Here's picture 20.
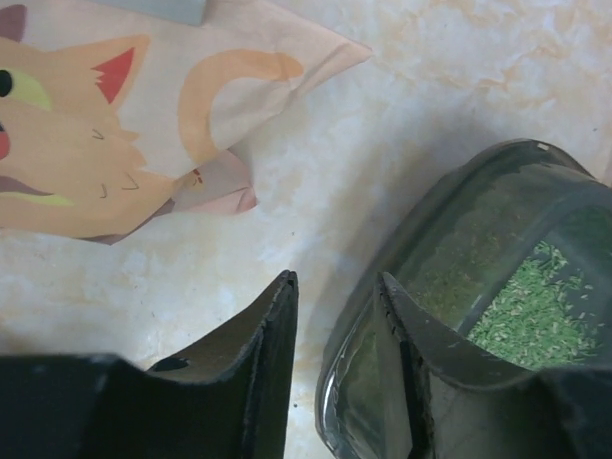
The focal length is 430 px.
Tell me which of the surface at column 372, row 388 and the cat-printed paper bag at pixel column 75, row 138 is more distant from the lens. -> The surface at column 372, row 388.
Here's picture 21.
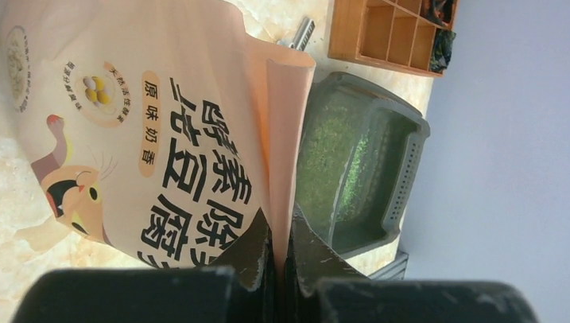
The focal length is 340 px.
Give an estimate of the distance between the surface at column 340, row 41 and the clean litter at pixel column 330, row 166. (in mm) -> 201 mm.
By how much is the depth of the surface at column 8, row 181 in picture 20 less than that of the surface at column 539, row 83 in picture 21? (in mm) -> 540 mm.
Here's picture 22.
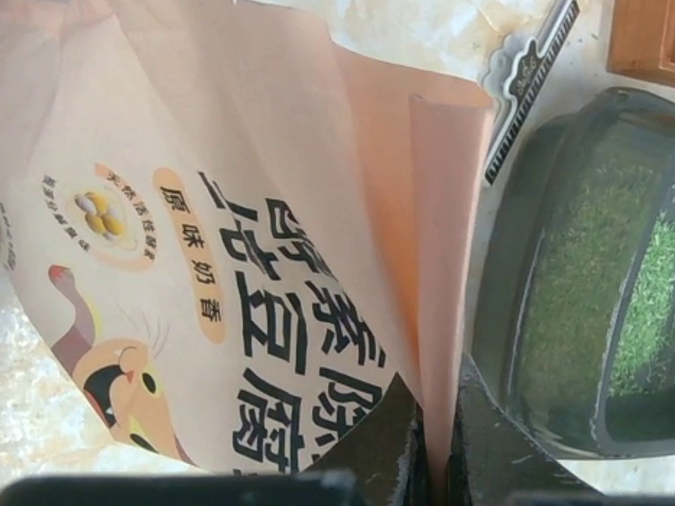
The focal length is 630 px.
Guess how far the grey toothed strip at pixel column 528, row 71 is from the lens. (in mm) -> 417 mm.
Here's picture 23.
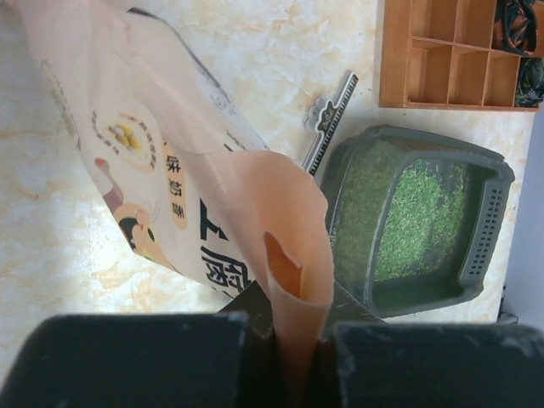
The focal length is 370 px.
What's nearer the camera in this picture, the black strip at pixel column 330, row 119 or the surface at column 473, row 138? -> The black strip at pixel column 330, row 119.
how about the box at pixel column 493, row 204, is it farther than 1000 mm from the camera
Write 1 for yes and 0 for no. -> 0
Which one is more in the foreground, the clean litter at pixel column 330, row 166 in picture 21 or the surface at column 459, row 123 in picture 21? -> The clean litter at pixel column 330, row 166 in picture 21.
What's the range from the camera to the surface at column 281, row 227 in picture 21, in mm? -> 101 mm.
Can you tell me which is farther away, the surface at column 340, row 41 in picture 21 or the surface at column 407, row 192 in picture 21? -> The surface at column 407, row 192 in picture 21.
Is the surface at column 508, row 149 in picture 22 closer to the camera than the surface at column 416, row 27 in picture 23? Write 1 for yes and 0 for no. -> 1
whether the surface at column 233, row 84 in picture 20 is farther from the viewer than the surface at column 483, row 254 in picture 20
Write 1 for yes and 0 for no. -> 0
